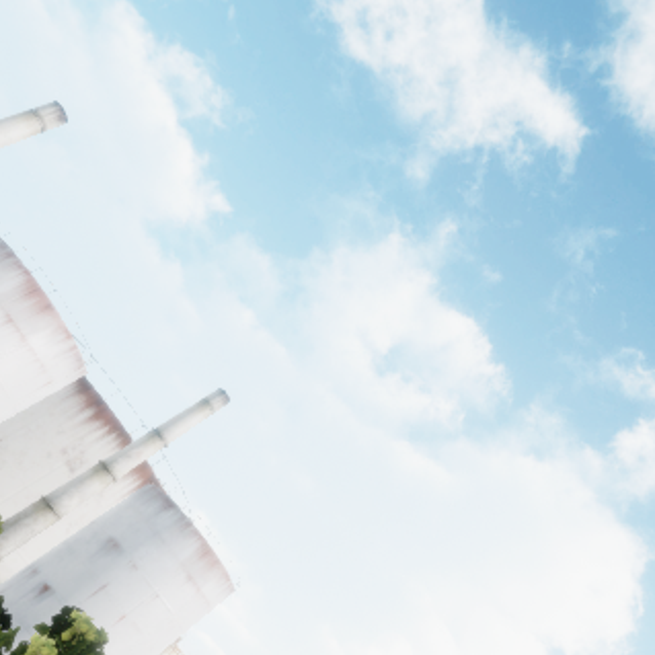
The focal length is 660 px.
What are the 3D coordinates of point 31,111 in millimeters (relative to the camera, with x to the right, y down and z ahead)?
(-19775, -13982, 51332)

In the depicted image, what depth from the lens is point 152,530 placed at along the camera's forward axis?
56.6 m

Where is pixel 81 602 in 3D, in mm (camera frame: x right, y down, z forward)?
(-19363, 22486, 52550)

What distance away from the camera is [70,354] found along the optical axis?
2039 inches

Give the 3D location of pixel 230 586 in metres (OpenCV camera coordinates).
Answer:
(-8.65, 24.35, 59.18)

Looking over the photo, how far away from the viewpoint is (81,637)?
25.9 m

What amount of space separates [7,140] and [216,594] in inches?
1533

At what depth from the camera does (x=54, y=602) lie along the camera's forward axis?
172ft

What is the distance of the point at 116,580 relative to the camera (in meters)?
53.8

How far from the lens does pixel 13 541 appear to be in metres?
49.1

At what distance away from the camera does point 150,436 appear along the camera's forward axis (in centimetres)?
5506

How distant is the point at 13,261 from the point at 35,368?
7.45m

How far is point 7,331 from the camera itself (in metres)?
48.6

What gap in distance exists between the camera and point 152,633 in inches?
2144
